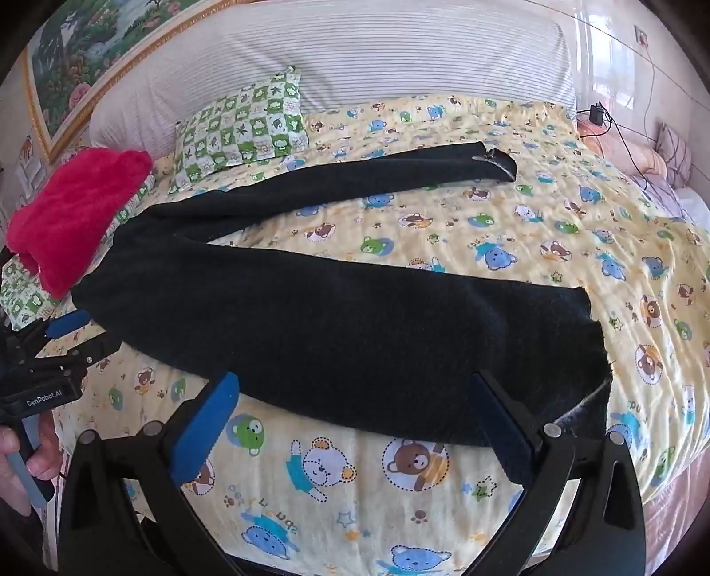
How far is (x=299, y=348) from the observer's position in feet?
0.540

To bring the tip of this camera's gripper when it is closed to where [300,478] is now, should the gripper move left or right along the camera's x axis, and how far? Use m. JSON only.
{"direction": "left", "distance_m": 0.028}

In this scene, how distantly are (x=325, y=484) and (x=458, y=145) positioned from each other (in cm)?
39.1

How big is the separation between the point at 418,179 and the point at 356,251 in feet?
0.407

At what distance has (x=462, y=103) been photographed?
1.493 feet

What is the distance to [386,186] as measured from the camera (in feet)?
0.929

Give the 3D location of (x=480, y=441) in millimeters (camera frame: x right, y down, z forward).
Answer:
(61, 72, 105)

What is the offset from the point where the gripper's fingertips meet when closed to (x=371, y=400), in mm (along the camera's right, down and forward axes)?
(9, 20, 3)

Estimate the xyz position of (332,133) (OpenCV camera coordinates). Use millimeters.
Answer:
(-39, -309, 469)

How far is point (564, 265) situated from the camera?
167 mm

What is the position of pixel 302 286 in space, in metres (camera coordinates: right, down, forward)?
(-0.037, -0.004, 0.199)

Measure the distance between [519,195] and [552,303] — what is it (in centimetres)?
17.2

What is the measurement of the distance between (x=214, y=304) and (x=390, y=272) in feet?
0.496

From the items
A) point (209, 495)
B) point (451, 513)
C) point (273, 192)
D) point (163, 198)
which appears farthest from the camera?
point (163, 198)

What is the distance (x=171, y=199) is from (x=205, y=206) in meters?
0.238

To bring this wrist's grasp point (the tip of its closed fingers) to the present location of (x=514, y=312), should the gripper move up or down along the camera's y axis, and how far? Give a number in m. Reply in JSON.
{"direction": "up", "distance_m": 0.024}

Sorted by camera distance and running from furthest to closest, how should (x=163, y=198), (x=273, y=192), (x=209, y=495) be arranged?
(x=163, y=198) > (x=273, y=192) > (x=209, y=495)

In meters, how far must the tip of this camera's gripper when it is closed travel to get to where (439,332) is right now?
0.053

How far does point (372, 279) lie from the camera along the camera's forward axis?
0.188 m

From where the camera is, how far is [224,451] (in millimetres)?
130

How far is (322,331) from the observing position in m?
0.169

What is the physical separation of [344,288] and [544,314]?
0.435ft

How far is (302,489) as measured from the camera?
0.110 meters

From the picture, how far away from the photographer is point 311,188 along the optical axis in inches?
11.69

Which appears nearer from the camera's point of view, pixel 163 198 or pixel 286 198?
pixel 286 198

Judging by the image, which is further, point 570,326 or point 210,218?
point 210,218

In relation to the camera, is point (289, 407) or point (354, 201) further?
point (354, 201)
